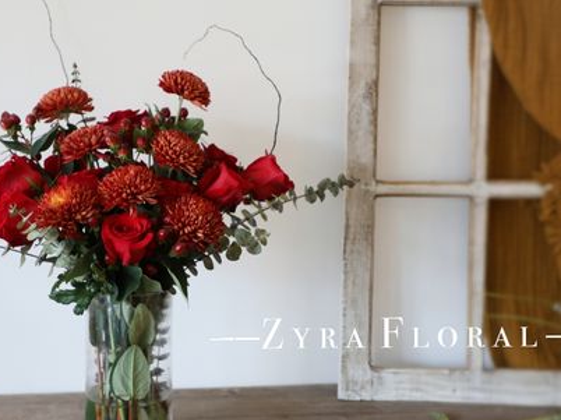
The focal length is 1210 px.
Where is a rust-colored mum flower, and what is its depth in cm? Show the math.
Location: (70, 204)
Edge pixels: (42, 228), (96, 180)
Size in the image = √((96 − 42)² + (228 − 180)²) = 72 px
True size ≈ 8.4 cm
Distance = focal length × true size ÷ size in the image = 1210 × 8.4 ÷ 72 = 141.2 cm
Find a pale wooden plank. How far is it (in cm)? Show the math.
Location: (479, 180)
Edge pixels: (476, 373), (479, 10)
Size in the image = √((479 − 476)² + (373 − 10)²) = 363 px
True size ≈ 51.2 cm
Distance = focal length × true size ÷ size in the image = 1210 × 51.2 ÷ 363 = 170.7 cm
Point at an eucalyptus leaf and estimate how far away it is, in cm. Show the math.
Location: (131, 376)
Edge pixels: (129, 399), (134, 345)
Size in the image = √((134 − 129)² + (399 − 345)²) = 54 px
True size ≈ 6.7 cm
Distance = focal length × true size ÷ size in the image = 1210 × 6.7 ÷ 54 = 150.1 cm
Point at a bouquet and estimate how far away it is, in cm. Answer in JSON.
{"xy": [124, 235], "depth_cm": 140.8}
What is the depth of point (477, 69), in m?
1.70
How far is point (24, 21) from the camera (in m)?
1.71
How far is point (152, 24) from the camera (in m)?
1.73
